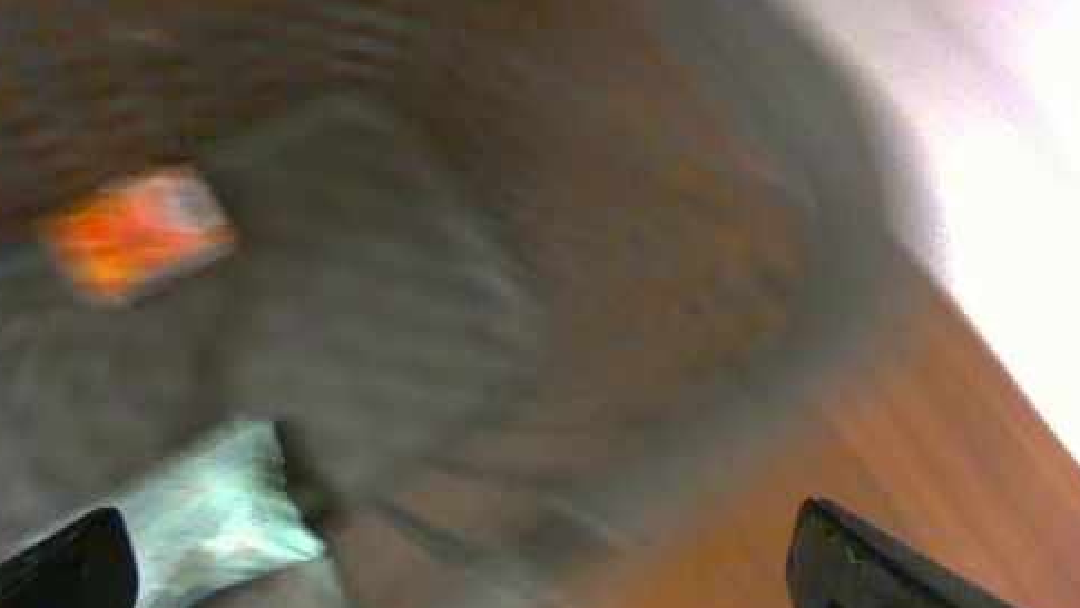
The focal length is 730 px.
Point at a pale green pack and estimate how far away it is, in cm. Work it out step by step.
Position in the image: (210, 522)
Opposite edges: (155, 468), (226, 587)
Apparent size = √((226 - 155)² + (587 - 468)²) = 139 px
Actual size ≈ 7.3 cm
Depth = focal length · actual size / apparent size = 730 · 7.3 / 139 = 38.3 cm
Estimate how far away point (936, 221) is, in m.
0.532
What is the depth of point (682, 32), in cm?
26.7
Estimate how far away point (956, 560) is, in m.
0.494
